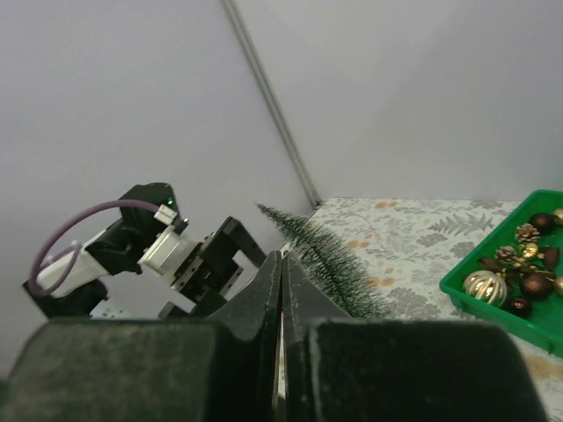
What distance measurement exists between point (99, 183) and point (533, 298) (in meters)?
0.96

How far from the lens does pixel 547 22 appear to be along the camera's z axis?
2.102ft

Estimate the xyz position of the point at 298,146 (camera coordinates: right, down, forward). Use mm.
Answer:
(50, -248, 1254)

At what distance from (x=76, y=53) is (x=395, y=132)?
83.2 cm

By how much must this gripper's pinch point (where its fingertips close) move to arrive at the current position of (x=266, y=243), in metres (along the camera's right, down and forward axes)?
(-0.062, 0.081, 1.071)

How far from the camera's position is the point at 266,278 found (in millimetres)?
109

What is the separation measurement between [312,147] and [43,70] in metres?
0.79

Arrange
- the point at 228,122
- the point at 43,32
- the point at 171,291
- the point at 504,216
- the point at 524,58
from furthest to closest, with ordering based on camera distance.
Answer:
1. the point at 228,122
2. the point at 171,291
3. the point at 504,216
4. the point at 43,32
5. the point at 524,58

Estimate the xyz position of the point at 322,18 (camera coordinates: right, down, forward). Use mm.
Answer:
(99, -517, 902)

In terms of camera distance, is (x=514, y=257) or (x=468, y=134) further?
(x=468, y=134)

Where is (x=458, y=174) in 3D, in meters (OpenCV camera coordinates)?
(0.477, -0.110, 0.940)

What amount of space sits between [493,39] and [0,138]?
1.04 metres

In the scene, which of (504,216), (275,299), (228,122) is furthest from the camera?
(228,122)

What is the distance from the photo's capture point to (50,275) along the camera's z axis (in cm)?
54.6

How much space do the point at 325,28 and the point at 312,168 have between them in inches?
19.45

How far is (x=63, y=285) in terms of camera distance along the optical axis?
0.56 m

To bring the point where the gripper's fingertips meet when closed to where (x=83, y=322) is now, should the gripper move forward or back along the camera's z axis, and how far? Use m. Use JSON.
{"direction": "back", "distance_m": 0.115}

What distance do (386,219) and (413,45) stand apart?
1.583ft

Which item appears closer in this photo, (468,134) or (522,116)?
(522,116)

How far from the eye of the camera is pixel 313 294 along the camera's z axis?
0.307 feet

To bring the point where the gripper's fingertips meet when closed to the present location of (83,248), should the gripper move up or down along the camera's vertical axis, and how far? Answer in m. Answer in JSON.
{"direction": "down", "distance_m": 0.030}

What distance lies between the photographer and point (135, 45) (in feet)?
2.88

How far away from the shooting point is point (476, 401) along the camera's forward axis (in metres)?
0.03

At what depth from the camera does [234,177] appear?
3.644ft

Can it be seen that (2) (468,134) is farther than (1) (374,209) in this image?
No

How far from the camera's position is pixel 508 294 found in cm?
64.8

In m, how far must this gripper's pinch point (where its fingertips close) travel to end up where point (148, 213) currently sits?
0.32
